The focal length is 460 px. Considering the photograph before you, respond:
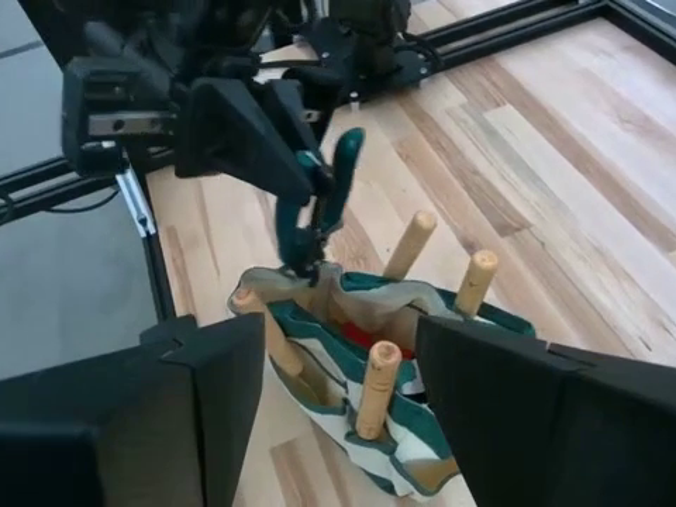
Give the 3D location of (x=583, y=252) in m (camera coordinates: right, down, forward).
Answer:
(0.256, -0.001, 0.499)

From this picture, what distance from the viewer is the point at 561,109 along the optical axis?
0.620 metres

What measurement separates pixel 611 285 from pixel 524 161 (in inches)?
7.12

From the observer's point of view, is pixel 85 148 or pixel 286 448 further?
pixel 286 448

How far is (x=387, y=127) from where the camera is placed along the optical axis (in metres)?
0.626

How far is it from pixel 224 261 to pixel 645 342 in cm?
42.9

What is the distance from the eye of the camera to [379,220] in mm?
540

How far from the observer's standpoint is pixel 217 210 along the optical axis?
56.4cm

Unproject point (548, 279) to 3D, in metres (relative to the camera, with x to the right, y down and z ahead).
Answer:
(0.214, 0.027, 0.483)

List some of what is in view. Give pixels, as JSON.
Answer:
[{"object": "green-handled pruning shears", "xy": [321, 200]}]

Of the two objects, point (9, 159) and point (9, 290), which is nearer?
point (9, 290)

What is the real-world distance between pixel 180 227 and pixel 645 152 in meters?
0.566

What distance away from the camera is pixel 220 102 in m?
0.224

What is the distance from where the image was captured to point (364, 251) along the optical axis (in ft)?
1.698

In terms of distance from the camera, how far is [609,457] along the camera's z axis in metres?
0.056

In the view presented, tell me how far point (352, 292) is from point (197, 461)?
0.289 m

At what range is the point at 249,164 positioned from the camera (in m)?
0.234

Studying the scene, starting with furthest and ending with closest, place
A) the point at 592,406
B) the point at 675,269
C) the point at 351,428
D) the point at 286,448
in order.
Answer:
the point at 675,269 → the point at 286,448 → the point at 351,428 → the point at 592,406
